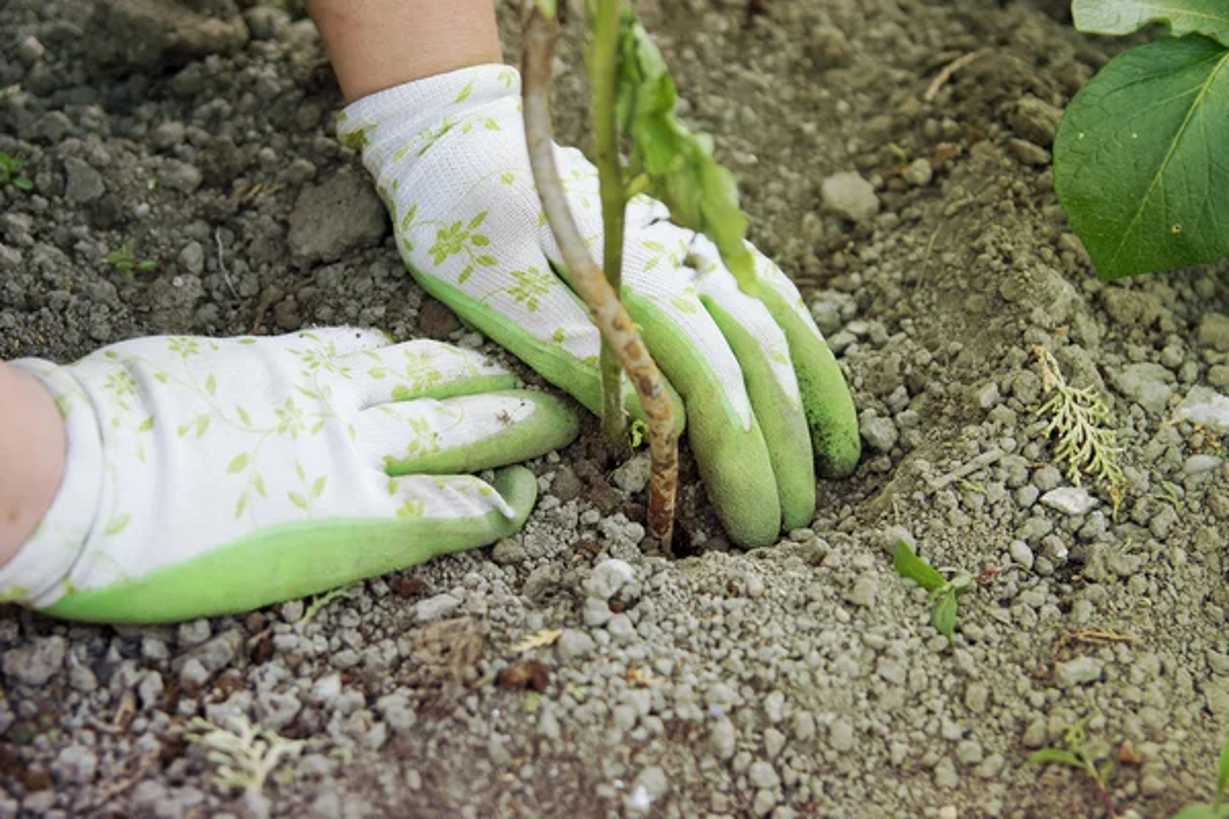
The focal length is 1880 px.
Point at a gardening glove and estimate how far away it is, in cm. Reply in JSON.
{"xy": [666, 291], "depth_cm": 63.8}
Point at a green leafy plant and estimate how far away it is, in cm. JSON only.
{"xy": [935, 586], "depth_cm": 60.7}
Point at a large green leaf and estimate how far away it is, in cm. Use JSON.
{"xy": [676, 152], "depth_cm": 51.0}
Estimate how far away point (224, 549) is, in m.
0.569
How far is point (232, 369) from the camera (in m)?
0.601
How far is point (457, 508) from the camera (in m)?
0.607
